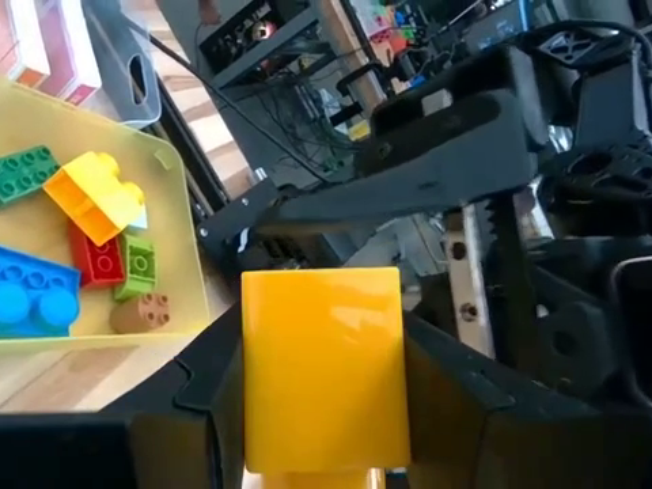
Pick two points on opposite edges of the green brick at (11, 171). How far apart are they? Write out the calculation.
True span ≈ 3.2 cm
Edge pixels: (4, 157), (24, 195)
Apparent span = √((24 - 4)² + (195 - 157)²) = 43 px
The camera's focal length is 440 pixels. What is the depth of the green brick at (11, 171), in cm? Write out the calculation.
Distance from the camera = focal length × true span / apparent span = 440 × 3.2 / 43 = 32.7 cm
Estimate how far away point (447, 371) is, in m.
0.069
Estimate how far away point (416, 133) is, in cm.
14.5
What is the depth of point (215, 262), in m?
0.499
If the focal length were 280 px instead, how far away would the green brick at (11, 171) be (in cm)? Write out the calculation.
Distance from the camera = focal length × true span / apparent span = 280 × 3.2 / 43 = 20.8 cm
